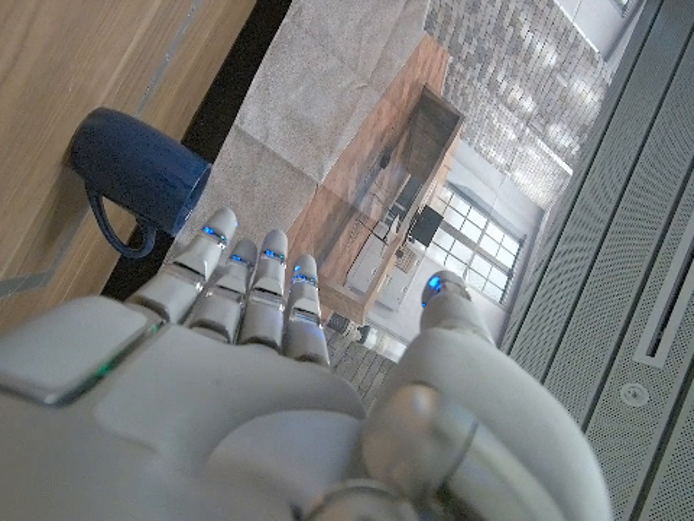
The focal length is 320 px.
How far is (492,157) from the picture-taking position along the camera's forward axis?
0.81 meters

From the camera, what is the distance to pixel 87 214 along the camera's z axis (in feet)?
1.18

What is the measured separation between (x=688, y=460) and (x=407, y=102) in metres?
1.24

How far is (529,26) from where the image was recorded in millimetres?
827

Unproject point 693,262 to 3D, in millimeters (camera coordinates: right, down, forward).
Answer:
(1192, 9, 1220)

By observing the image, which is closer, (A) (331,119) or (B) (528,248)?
(A) (331,119)

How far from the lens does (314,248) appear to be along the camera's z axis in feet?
2.18

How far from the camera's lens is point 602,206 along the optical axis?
1593 mm

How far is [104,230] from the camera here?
29.8cm

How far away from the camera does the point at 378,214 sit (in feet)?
2.34

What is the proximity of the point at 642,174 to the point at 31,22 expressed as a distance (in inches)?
78.38

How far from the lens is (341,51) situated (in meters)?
0.66

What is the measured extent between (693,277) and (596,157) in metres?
0.77

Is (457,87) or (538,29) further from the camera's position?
(538,29)

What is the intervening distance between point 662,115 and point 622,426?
128.0cm

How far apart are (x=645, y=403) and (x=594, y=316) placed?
1.113 feet

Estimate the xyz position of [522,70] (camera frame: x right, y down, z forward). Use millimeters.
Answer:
(422, -426, 829)

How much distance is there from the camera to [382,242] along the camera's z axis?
72.1 cm

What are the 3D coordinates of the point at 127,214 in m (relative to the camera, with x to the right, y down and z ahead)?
(-0.360, -0.069, 0.498)

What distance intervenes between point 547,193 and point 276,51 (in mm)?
738

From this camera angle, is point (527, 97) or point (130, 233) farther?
point (527, 97)

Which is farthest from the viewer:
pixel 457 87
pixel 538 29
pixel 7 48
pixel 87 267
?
pixel 538 29

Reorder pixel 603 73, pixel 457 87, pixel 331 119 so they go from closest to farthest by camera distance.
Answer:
pixel 331 119, pixel 457 87, pixel 603 73
